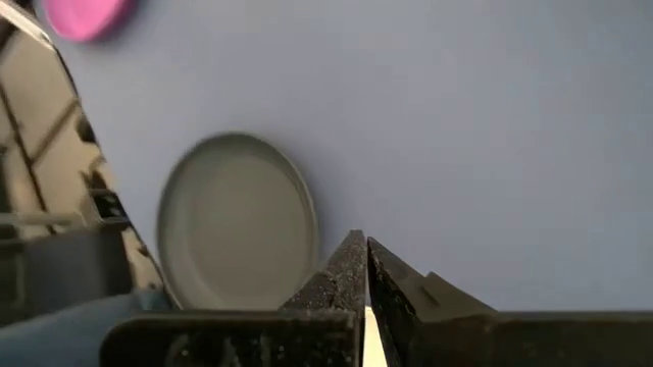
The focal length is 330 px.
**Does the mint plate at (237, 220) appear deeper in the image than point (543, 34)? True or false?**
true

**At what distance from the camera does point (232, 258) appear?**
33.1 centimeters

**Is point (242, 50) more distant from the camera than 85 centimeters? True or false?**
false

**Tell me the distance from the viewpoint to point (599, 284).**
21.0 centimeters

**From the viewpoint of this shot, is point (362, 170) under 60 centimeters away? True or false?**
true

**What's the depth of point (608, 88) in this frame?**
21.2 centimeters

